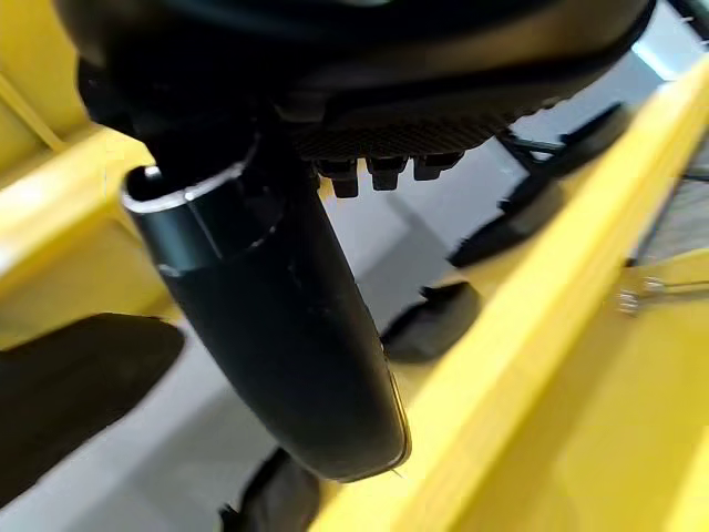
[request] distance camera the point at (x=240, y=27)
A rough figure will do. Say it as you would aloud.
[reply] Four centimetres.
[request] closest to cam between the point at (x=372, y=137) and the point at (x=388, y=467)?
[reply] The point at (x=372, y=137).
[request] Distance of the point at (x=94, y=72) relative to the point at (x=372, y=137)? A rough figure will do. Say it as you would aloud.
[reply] Four centimetres.
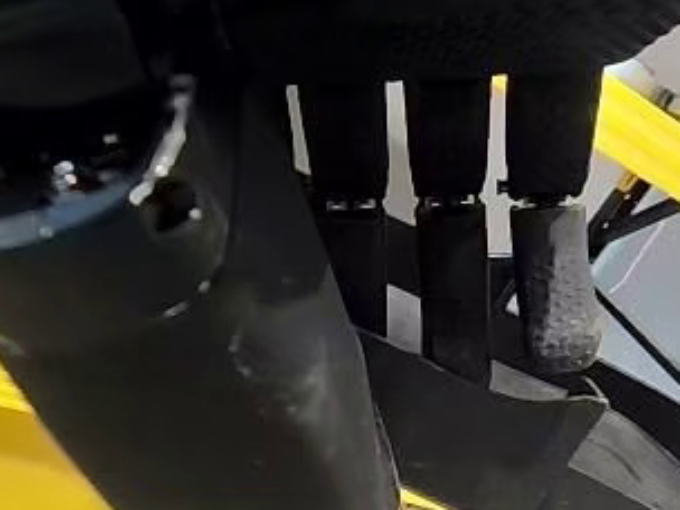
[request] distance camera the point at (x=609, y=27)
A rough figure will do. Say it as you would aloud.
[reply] Six centimetres.
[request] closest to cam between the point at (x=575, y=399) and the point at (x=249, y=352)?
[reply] The point at (x=249, y=352).
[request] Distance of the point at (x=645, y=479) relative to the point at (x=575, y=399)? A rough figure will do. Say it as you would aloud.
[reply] Ten centimetres.
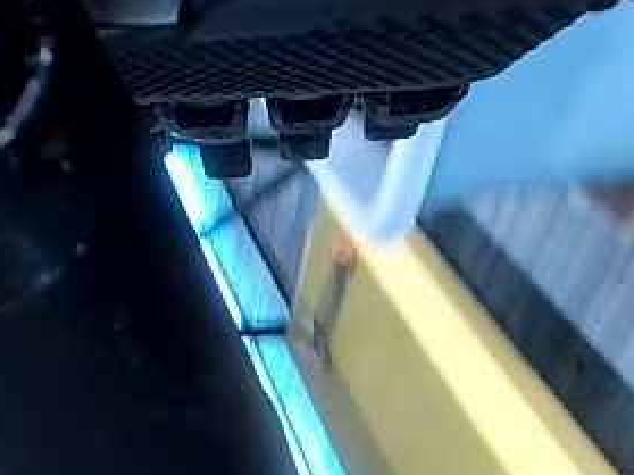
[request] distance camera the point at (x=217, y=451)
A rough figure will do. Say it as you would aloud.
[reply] Six centimetres.
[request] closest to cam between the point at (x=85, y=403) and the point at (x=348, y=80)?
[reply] The point at (x=85, y=403).
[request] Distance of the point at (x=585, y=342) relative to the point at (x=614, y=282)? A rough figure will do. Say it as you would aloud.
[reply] Ten centimetres.
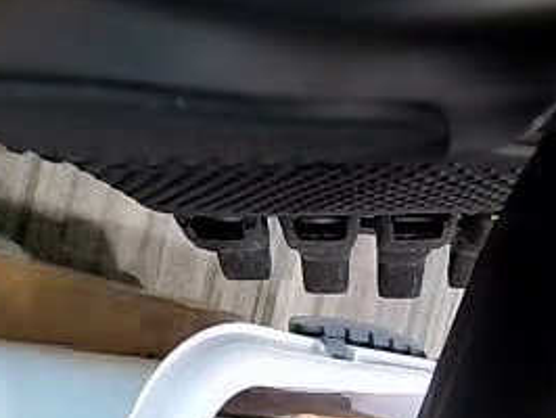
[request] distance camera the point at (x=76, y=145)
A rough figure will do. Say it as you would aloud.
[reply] Seven centimetres.
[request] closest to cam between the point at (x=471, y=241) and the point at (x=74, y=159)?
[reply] The point at (x=74, y=159).
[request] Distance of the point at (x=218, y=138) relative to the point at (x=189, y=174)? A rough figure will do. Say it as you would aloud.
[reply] Three centimetres.
